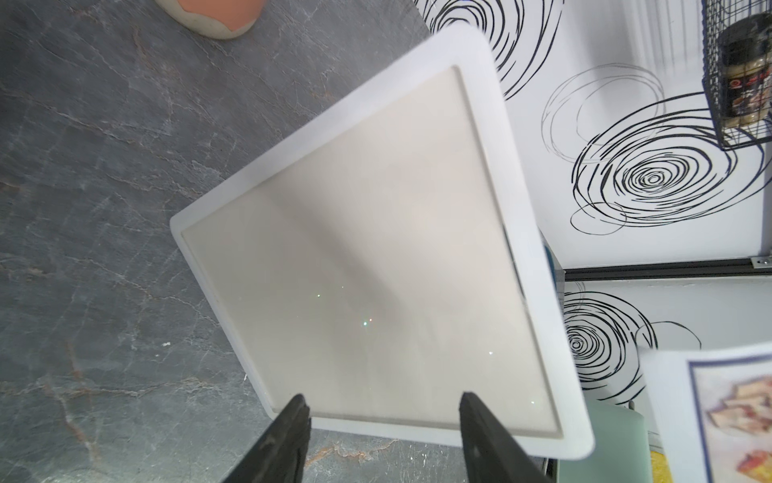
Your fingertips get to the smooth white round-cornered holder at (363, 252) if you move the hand 10 millimeters to the left, 25 millimeters up and 54 millimeters forward.
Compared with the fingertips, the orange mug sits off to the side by 124 millimeters to the left.
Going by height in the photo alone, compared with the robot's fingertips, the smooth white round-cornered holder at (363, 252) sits higher.
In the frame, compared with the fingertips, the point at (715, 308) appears higher.
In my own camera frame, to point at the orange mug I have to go up.
